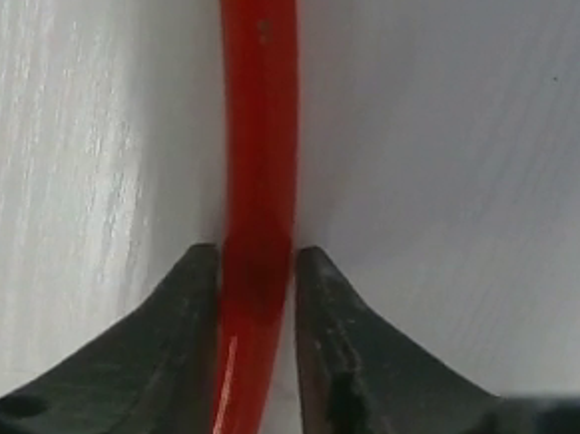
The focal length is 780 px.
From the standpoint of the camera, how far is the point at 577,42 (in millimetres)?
134

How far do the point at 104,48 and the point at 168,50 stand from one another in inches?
0.44

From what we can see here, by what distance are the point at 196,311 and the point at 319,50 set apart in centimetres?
5.3

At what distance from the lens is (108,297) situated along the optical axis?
156 mm

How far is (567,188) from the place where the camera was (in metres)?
0.146

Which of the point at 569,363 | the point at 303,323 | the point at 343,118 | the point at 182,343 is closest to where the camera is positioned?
the point at 182,343

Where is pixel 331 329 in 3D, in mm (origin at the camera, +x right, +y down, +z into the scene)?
(5, 14, 101)

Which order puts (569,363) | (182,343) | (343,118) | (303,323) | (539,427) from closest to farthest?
(539,427) < (182,343) < (303,323) < (343,118) < (569,363)

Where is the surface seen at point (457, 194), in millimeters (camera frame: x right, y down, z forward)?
(31, -4, 146)

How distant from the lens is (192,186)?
14.5cm

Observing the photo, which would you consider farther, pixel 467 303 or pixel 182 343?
pixel 467 303

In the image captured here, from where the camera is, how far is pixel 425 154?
0.143 m

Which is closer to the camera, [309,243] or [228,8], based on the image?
[228,8]

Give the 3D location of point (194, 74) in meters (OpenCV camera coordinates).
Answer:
(-0.017, -0.025, 0.136)

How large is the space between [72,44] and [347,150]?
2.06 inches

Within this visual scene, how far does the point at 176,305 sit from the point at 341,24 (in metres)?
0.057

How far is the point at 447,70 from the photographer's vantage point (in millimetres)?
136

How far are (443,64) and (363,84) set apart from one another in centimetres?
1.4

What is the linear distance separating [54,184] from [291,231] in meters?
0.045

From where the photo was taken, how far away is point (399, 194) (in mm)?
146

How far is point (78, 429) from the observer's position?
41 millimetres

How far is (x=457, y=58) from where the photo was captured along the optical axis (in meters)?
0.135
